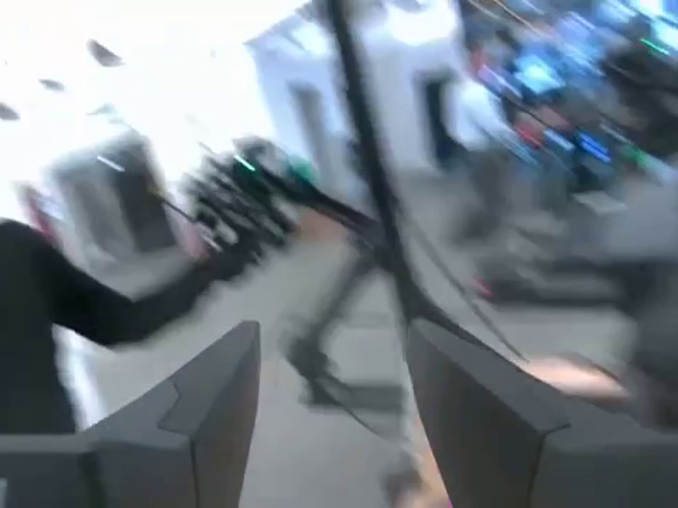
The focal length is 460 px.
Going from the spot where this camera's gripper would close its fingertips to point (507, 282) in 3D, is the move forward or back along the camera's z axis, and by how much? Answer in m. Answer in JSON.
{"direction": "forward", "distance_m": 1.055}

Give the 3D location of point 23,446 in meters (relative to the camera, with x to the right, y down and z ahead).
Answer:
(-0.024, 0.015, 0.032)

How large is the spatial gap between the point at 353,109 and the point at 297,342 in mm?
482

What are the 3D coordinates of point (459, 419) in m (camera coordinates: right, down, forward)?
(0.021, 0.029, 0.083)

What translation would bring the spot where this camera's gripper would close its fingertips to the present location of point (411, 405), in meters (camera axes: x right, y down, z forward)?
(0.130, 0.257, 0.735)

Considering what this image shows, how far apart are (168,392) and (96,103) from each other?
3.19 metres

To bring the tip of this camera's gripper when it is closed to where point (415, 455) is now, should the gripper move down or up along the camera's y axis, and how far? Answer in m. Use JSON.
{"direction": "down", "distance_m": 0.319}

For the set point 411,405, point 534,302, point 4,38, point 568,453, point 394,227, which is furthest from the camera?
point 4,38

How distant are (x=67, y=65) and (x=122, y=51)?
0.34 m

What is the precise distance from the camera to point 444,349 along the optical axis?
0.296ft

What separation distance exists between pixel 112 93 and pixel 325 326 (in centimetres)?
254.7

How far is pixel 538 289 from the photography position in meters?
1.11

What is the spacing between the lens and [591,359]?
35.67 inches

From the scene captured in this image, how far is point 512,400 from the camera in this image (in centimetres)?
7.0

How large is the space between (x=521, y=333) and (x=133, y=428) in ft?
3.63

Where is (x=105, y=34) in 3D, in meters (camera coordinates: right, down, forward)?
(-1.433, -1.349, 2.680)

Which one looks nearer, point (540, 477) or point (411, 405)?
point (540, 477)

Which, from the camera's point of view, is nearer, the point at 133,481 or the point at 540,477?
the point at 133,481

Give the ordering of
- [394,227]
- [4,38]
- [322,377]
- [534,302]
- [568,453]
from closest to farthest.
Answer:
1. [568,453]
2. [394,227]
3. [322,377]
4. [534,302]
5. [4,38]

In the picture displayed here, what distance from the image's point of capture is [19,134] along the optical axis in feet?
7.93

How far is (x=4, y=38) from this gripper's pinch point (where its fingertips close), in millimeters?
3309

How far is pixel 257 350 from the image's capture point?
9.8 centimetres

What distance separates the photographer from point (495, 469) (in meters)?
0.07

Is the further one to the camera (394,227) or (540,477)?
(394,227)

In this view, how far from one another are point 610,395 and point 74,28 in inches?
124.58

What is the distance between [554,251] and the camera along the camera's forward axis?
123.1 centimetres

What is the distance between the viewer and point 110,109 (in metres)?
2.76
